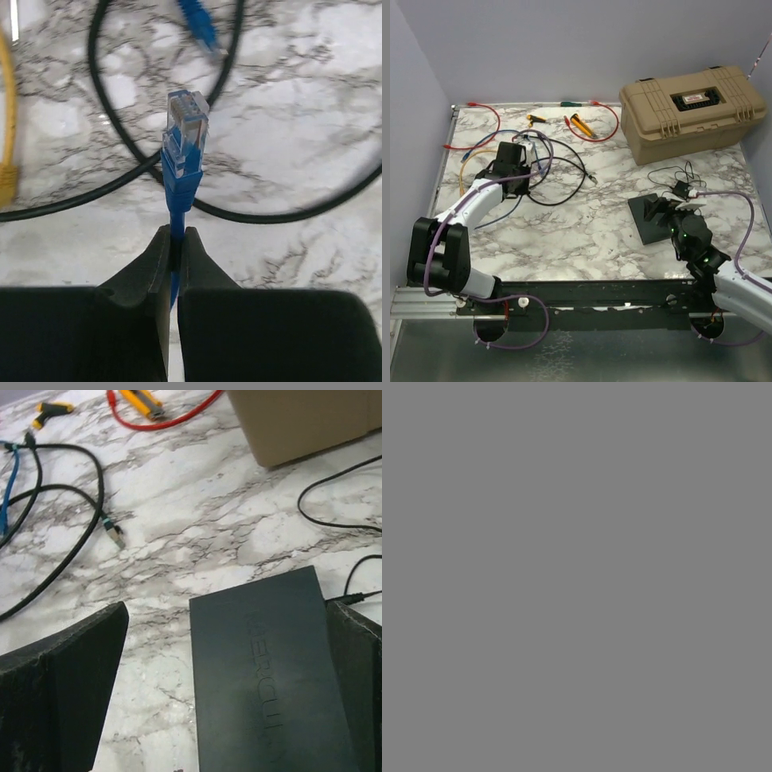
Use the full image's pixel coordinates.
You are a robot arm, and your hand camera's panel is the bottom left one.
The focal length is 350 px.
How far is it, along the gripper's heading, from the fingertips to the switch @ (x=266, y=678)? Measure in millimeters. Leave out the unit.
7
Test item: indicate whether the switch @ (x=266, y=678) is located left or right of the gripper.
right
